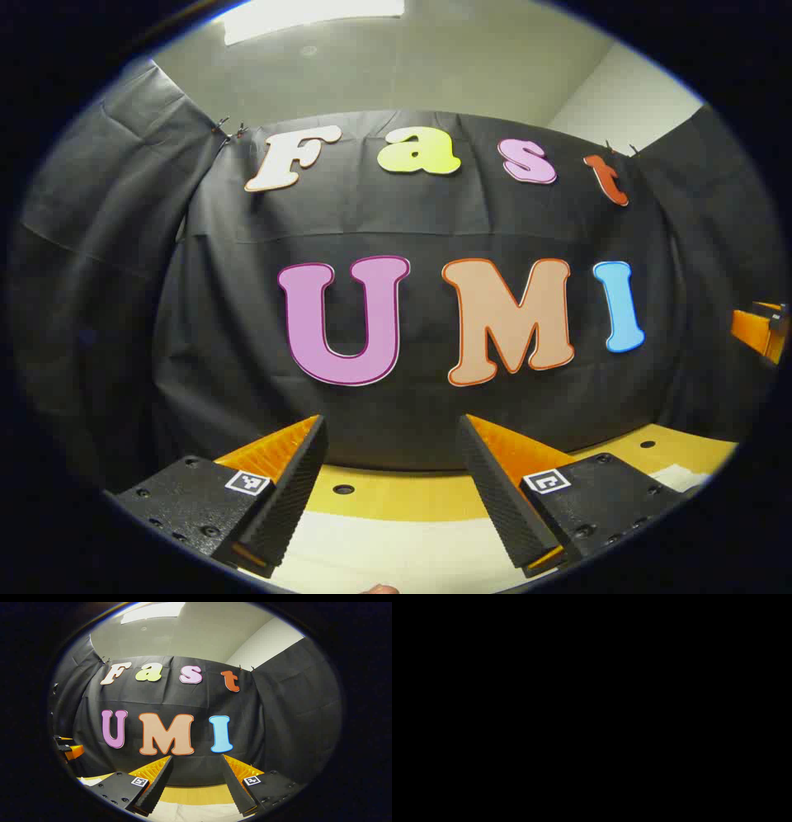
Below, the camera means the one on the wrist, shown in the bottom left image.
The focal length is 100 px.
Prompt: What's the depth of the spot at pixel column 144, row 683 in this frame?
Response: Approximately 55.8 centimeters.

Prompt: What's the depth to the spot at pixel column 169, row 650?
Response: Around 152.4 centimeters.

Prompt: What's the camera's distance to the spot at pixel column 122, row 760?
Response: 41.1 centimeters.

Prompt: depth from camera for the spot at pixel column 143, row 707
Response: 51.0 centimeters from the camera.

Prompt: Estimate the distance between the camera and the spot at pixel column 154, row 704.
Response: Approximately 53.2 centimeters.

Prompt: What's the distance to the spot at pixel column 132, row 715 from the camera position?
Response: The spot at pixel column 132, row 715 sits about 48.5 centimeters away.

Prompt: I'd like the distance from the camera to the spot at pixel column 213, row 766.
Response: 54.3 centimeters from the camera.

